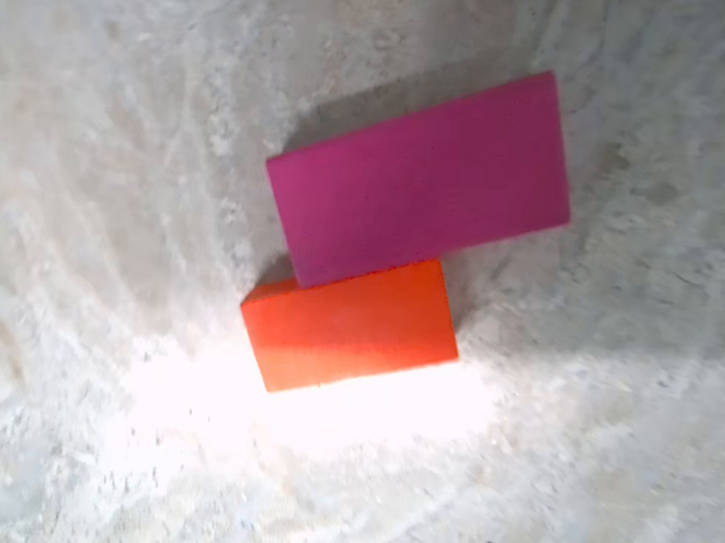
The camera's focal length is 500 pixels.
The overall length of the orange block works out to 0.049 meters.
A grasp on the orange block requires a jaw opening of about 0.023 meters.
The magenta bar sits 0.108 meters from the camera.
